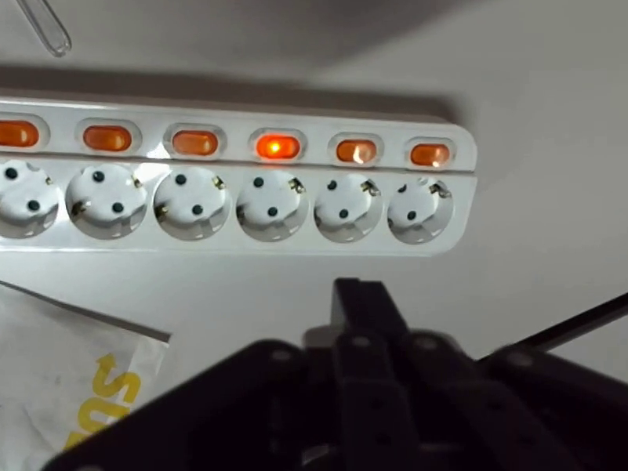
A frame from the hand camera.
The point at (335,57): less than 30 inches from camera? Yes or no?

Yes.

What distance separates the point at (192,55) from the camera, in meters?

0.297 meters.

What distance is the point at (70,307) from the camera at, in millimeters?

329 millimeters.

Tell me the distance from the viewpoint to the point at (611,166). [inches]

15.6 inches.

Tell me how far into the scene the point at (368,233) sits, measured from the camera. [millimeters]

327 millimeters.

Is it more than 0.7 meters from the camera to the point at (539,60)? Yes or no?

No.

